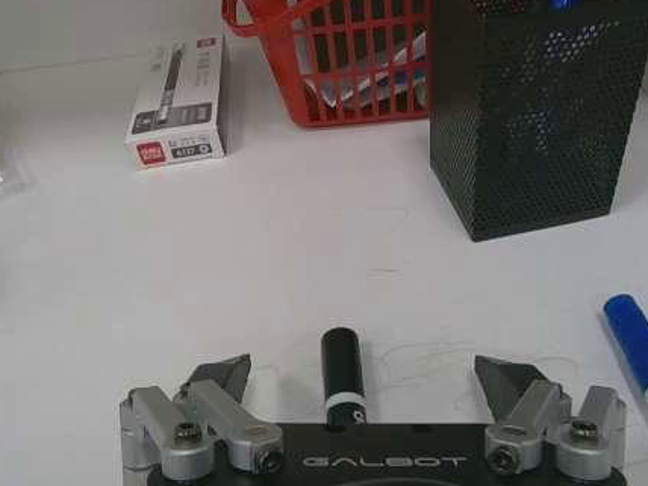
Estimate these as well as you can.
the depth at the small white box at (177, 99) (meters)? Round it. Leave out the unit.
0.39
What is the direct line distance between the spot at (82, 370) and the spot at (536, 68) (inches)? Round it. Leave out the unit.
9
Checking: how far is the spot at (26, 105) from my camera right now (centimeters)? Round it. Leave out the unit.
47
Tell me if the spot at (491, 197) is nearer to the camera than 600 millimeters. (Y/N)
Y.
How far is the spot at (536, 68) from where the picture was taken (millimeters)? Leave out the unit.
235
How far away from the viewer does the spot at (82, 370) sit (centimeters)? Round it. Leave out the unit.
26
